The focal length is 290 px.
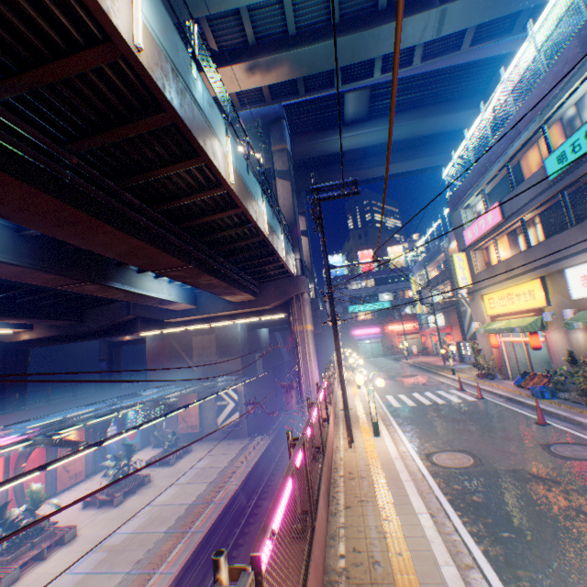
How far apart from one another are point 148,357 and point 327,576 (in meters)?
37.6

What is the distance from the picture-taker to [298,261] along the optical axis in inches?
1003

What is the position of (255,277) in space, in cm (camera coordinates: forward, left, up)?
(2416, 313, 132)

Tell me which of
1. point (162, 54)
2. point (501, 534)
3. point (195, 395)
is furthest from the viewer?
point (195, 395)

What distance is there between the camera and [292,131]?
31328 mm

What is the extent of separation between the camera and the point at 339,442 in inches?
406

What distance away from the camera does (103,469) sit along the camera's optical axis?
2788 cm

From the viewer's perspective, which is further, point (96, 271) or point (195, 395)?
point (195, 395)

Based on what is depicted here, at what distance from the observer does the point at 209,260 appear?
15.4 m

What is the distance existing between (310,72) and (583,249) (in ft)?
67.3

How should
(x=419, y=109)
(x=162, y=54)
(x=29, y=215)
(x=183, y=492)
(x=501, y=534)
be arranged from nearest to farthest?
(x=501, y=534) < (x=162, y=54) < (x=29, y=215) < (x=183, y=492) < (x=419, y=109)

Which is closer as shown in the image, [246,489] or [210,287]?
[210,287]

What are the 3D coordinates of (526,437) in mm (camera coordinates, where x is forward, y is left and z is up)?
(9344, -7431, -4599)

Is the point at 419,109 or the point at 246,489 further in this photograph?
the point at 419,109

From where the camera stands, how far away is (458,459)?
8.37 meters

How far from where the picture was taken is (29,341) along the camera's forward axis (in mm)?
29641

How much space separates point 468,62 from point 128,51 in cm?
3108

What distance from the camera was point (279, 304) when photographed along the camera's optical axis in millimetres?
26172

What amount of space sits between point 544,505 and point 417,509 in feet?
8.33

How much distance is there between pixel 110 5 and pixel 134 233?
6.38 m

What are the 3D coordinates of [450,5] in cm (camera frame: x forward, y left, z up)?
(1825, -978, 1788)

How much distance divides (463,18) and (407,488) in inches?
1059

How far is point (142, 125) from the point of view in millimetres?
7262
